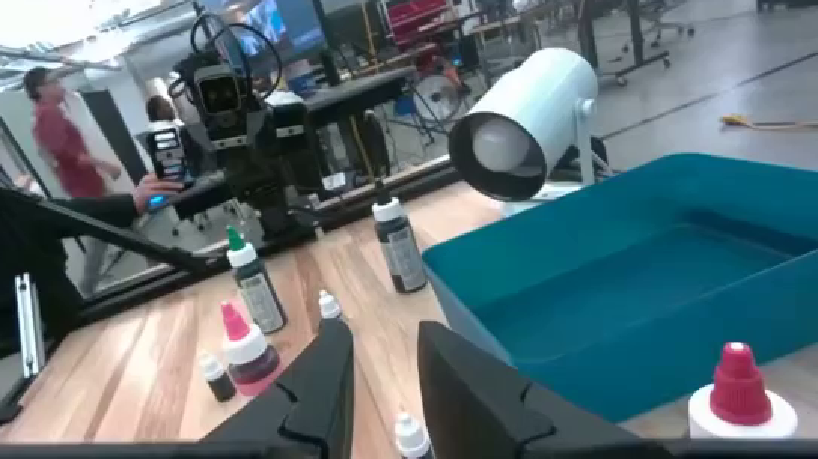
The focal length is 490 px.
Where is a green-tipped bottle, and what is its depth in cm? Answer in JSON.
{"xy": [255, 286], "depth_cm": 50.1}
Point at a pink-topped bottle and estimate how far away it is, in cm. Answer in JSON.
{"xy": [252, 354], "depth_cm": 31.4}
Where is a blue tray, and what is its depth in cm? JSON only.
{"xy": [603, 288], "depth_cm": 39.7}
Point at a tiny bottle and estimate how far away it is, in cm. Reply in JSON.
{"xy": [413, 441], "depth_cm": 27.3}
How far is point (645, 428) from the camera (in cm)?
27.1
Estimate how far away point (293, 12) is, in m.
1.150
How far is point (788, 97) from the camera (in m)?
2.755
